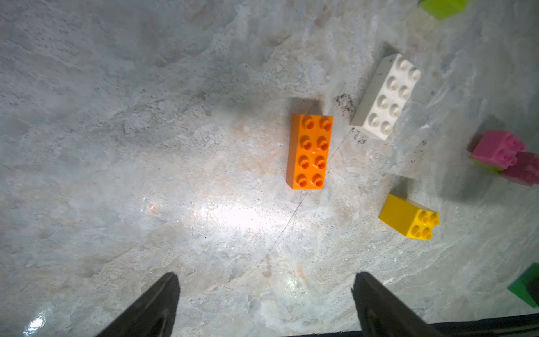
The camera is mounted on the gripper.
(1) How far does the orange oblong brick at (309, 152) sit from the gripper fingertips? Use a full sentence.
Solution: The orange oblong brick at (309, 152) lies roughly 11cm from the fingertips.
(2) Tell me the distance between the camera and the white oblong brick at (385, 96). Use a full sentence.
Solution: The depth at the white oblong brick at (385, 96) is 17cm.
(3) Sideways move to line up with the white oblong brick at (385, 96), please. Use a full sentence.
Solution: Relative to the jaws, the side-to-side position of the white oblong brick at (385, 96) is 11cm right.
(4) Point the gripper at the white oblong brick at (385, 96): going by the camera picture, up or down? Use a full sentence.
Solution: For the fingers to point right at the white oblong brick at (385, 96), the wrist-cam view says move up.
